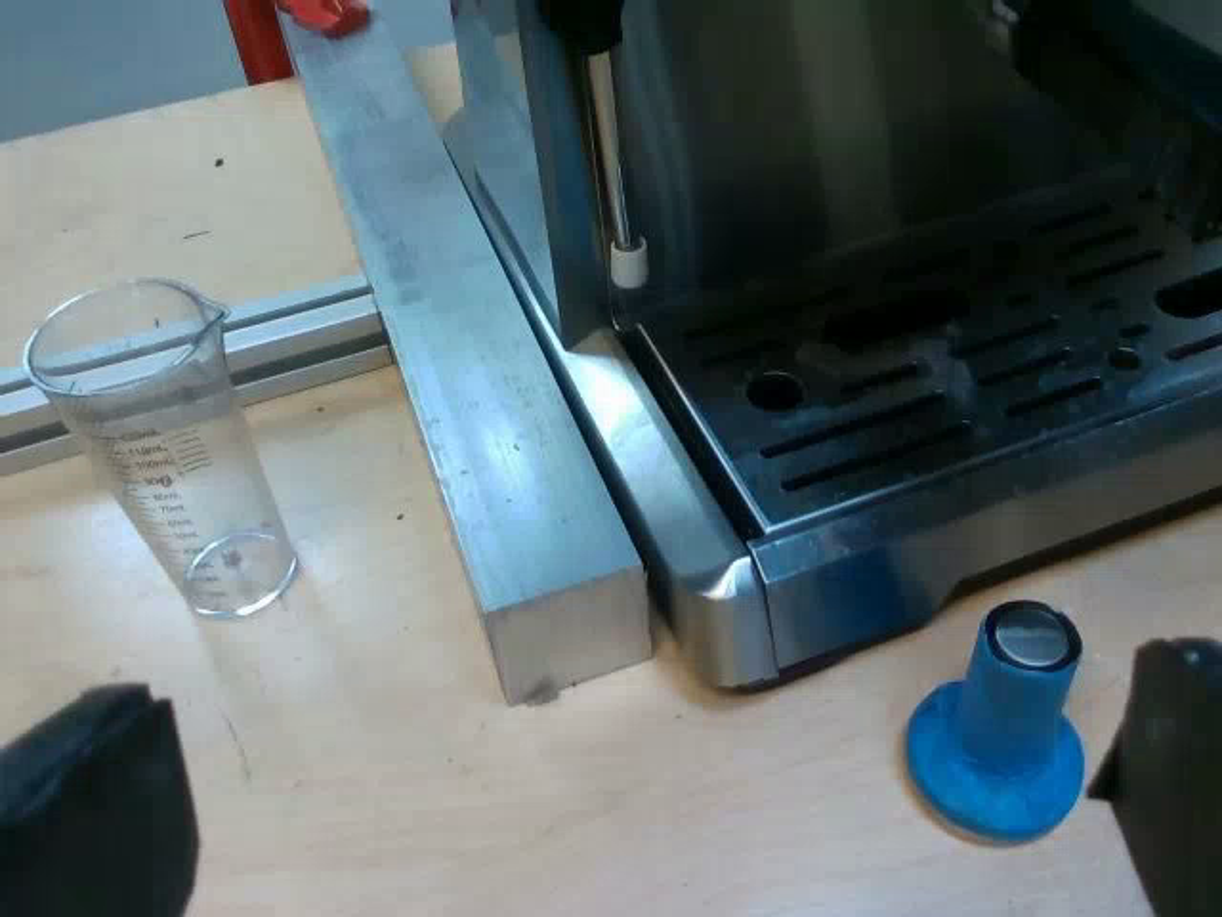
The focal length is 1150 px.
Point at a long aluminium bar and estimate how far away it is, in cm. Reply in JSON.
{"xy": [478, 419], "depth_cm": 40.3}
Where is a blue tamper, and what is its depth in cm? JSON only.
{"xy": [1003, 725], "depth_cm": 31.5}
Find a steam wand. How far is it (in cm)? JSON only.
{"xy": [615, 172], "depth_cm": 37.3}
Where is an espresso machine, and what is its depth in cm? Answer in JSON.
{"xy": [898, 287], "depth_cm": 42.5}
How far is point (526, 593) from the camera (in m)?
0.348
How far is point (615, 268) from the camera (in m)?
0.398
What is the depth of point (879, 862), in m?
0.337
